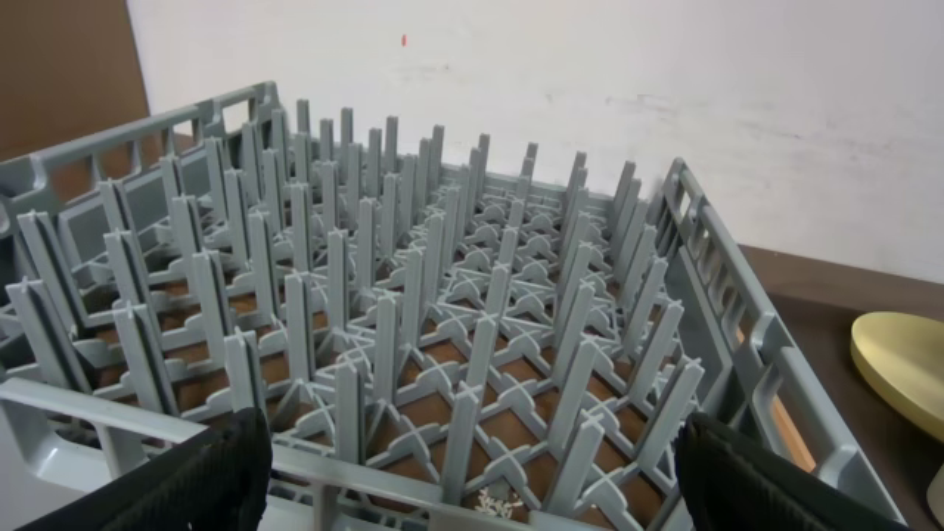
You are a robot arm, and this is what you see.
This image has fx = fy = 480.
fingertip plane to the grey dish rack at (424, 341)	8.8 inches
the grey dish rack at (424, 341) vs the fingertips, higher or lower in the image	Higher
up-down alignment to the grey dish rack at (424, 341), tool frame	Down: 5.2 inches
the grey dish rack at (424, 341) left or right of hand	Left
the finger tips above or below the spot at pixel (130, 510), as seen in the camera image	Above
